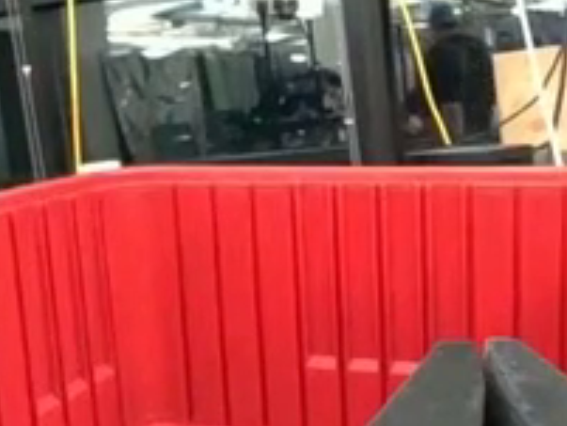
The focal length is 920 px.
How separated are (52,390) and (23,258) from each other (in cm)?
9.6

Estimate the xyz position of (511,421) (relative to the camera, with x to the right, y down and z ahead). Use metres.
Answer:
(0.021, 0.019, 0.083)

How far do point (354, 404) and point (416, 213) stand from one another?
15.3 centimetres

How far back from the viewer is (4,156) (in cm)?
490.4

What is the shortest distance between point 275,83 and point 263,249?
362.8cm

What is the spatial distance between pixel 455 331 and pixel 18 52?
432.3 cm

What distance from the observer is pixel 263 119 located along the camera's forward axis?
14.113ft

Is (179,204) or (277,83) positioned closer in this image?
(179,204)

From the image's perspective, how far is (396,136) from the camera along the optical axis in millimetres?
1308

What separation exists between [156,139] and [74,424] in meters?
3.96

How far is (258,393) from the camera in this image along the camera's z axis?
2.306 ft

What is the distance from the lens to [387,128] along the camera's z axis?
1301 millimetres

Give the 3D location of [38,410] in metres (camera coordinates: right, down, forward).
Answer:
(-0.159, 0.130, 0.622)

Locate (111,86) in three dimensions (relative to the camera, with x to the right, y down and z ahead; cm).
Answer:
(-82.6, -62.2, 462.9)

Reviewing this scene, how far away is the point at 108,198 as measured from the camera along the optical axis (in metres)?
0.69

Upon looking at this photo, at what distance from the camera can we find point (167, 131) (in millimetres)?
4534

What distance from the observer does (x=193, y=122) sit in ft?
14.66

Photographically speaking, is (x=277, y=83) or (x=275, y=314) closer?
(x=275, y=314)

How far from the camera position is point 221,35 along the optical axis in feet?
14.26

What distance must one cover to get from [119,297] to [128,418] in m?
0.10

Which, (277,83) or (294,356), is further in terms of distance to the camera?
(277,83)
